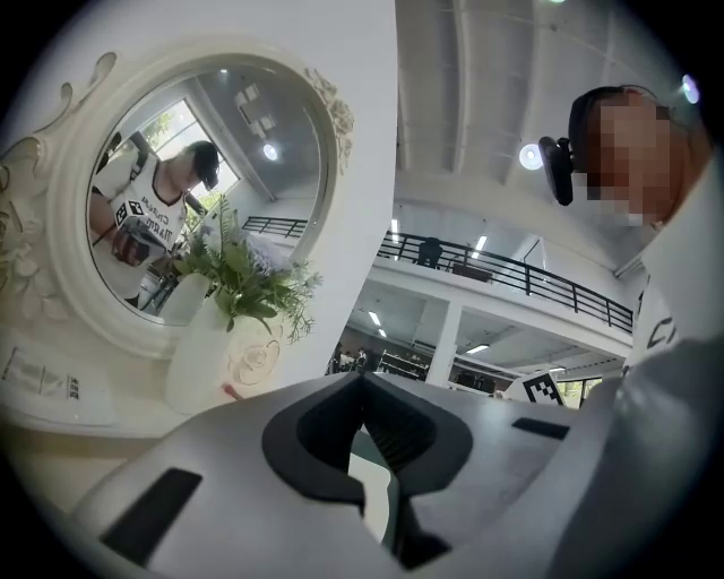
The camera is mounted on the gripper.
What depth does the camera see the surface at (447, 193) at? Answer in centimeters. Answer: around 361.0 cm
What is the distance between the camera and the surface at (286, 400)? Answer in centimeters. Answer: around 6.8 cm
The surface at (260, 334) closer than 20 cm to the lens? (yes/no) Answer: no
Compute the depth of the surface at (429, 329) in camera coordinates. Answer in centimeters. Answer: around 404.2 cm
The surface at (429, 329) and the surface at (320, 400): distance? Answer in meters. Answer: around 4.448 m
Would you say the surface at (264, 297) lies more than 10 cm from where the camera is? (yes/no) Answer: yes
